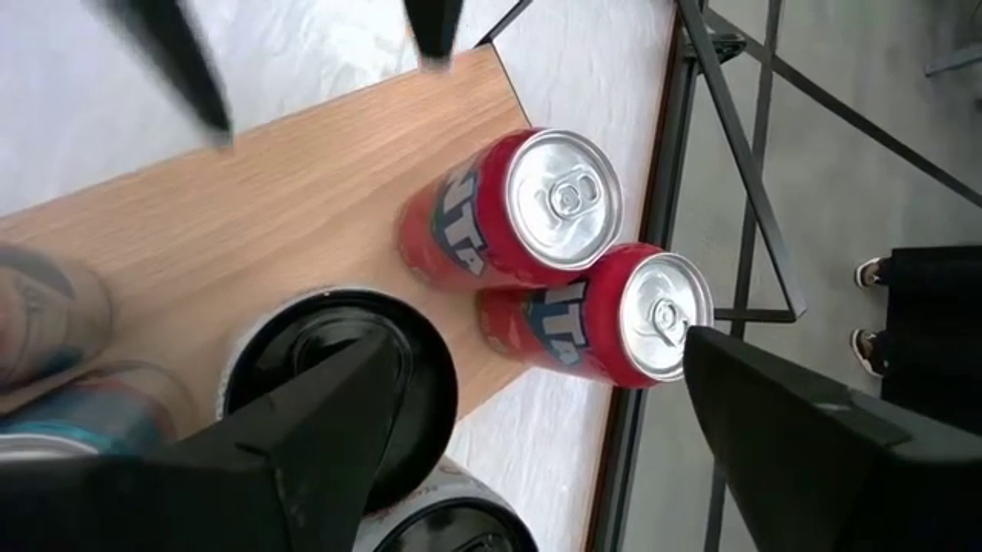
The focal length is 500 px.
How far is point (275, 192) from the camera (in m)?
0.254
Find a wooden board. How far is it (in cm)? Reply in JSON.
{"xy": [220, 230], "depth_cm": 24.2}
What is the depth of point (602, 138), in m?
0.409
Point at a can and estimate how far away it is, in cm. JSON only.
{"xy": [510, 224], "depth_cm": 18.2}
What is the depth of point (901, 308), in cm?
197.5
